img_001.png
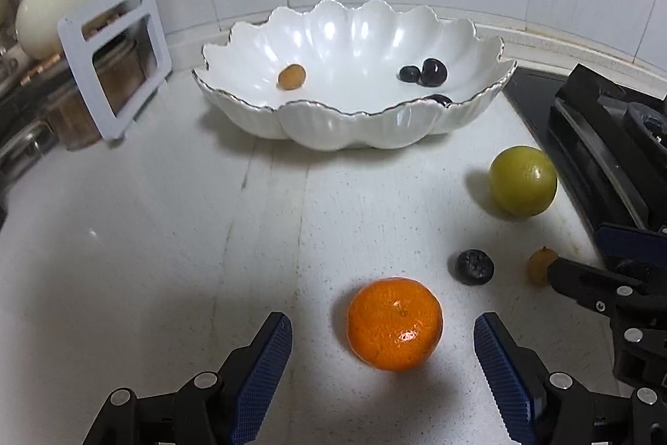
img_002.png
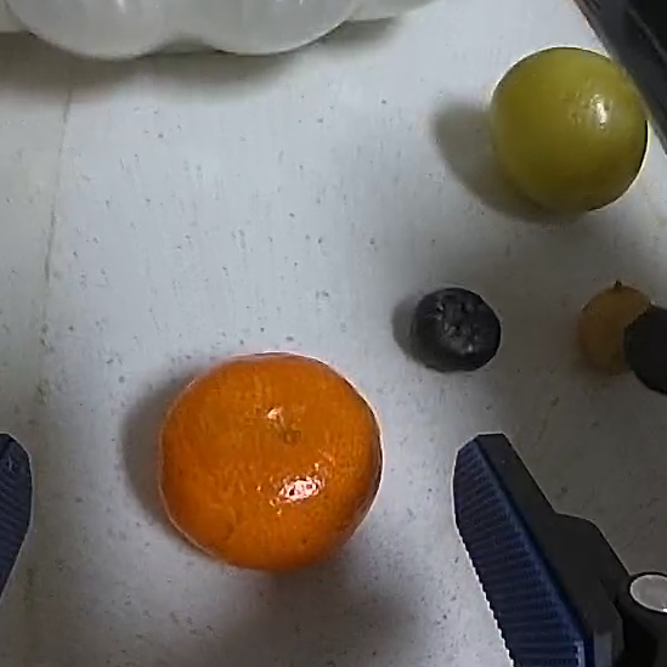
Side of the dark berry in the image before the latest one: right.
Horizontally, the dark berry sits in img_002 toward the right.
